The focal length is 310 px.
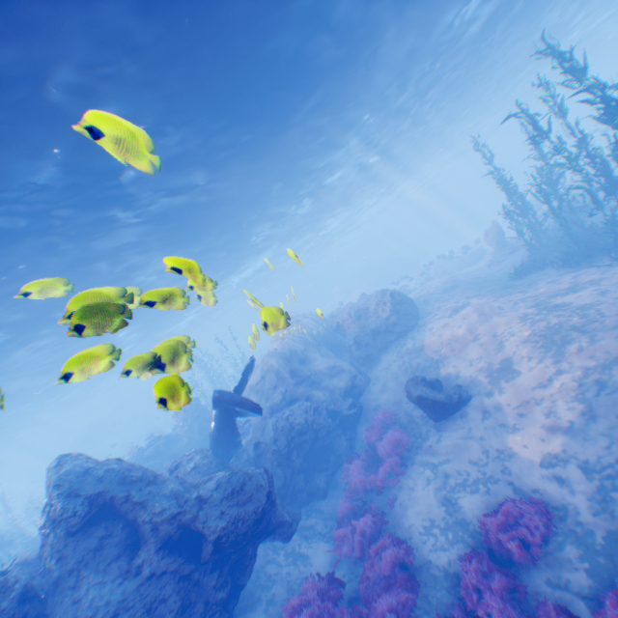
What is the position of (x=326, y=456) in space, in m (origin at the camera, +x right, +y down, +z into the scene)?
(0.81, 6.69, 14.03)

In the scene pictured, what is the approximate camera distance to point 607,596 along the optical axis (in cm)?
505

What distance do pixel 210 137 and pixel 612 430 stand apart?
50.4 feet

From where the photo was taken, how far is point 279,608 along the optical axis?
27.2 feet

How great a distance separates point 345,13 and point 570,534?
16.0 m

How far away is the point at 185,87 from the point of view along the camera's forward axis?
31.7ft

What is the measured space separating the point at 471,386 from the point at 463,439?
2.08m

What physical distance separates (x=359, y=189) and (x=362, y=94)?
16806mm

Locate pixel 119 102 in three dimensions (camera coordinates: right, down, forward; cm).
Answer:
(-544, -591, 886)

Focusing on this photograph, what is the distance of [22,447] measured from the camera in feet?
194

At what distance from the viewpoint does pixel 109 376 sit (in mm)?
45156

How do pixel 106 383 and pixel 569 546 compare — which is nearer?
pixel 569 546

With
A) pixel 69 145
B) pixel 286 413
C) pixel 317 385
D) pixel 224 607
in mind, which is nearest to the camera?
pixel 224 607

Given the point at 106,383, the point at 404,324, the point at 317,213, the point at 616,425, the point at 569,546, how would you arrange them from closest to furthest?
the point at 569,546
the point at 616,425
the point at 404,324
the point at 317,213
the point at 106,383

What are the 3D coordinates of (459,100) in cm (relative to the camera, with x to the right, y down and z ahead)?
(1241, -1720, 2555)

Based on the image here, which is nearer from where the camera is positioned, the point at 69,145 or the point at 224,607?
the point at 224,607

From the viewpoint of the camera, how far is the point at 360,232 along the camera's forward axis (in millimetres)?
62188

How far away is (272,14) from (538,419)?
13822 millimetres

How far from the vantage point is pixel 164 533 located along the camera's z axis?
809 cm

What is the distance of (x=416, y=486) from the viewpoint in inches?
394

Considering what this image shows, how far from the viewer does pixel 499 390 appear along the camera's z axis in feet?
32.9

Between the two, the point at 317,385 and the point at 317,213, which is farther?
the point at 317,213

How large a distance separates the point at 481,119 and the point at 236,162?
1362 inches
